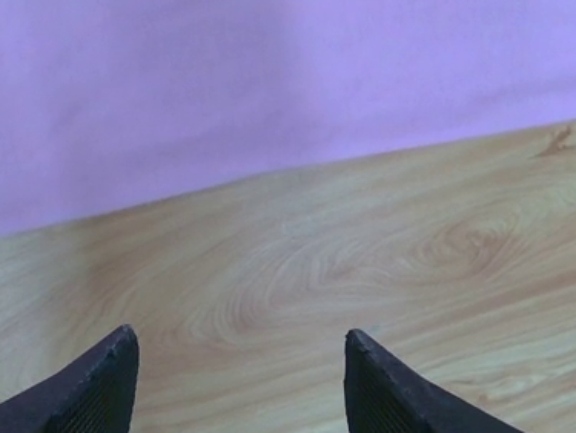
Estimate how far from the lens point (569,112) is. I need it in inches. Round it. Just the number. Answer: 13
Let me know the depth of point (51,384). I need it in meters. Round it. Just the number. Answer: 0.10
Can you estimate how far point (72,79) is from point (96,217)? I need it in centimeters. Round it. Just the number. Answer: 6
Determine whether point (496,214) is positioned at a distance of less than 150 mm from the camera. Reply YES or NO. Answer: NO
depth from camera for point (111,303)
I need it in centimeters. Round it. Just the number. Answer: 27
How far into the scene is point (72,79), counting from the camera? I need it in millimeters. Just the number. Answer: 251
